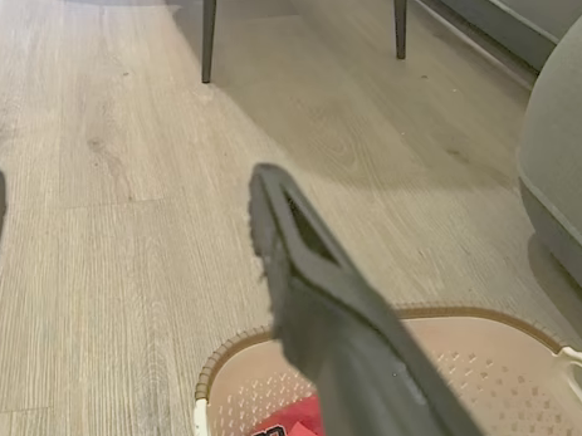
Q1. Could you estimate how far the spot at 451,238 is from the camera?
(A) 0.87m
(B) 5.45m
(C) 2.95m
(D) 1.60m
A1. (A) 0.87m

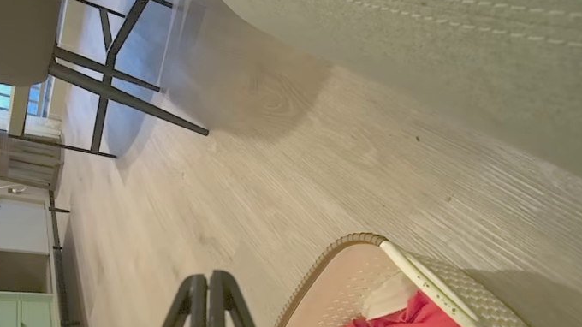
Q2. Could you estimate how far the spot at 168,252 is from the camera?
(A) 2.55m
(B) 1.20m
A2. (B) 1.20m

